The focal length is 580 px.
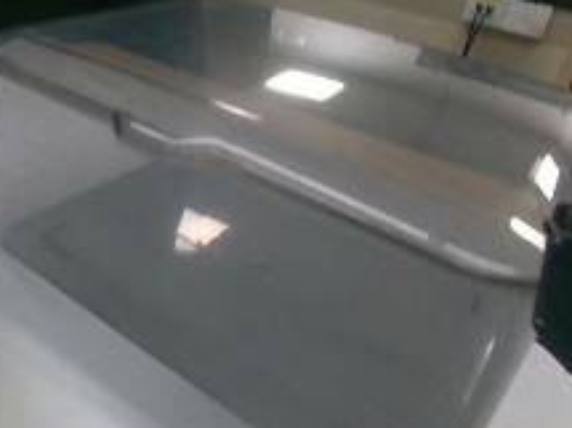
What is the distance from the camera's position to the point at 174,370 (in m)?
0.227

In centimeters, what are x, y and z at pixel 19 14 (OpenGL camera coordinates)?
(-67.4, 50.8, -136.4)

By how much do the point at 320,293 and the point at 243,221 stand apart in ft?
0.103

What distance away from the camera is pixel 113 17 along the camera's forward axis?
274 millimetres

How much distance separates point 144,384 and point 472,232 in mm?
134

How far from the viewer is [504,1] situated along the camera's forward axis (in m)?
1.300

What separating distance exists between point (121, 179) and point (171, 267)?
36mm

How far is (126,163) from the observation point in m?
0.196

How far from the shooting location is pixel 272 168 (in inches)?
6.57

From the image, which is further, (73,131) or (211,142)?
(73,131)

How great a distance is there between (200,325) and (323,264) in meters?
0.063

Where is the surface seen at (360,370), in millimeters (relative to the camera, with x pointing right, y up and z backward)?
(21, -46, -177)

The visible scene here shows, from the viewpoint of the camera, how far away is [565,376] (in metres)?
0.270

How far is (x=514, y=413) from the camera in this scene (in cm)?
24.6

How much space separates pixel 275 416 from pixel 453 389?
65mm

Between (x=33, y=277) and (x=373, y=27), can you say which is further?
(x=373, y=27)

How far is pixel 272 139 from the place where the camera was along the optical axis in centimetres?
17.9

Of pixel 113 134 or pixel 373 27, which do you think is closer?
pixel 113 134

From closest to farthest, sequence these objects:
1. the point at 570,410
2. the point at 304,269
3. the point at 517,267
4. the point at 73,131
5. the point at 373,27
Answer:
the point at 517,267 → the point at 304,269 → the point at 73,131 → the point at 570,410 → the point at 373,27

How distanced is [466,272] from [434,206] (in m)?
0.020

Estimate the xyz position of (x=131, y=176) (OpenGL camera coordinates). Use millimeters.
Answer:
(-54, 13, -197)

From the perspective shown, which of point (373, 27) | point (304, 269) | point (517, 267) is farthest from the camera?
point (373, 27)

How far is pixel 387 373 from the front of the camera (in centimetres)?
17.3
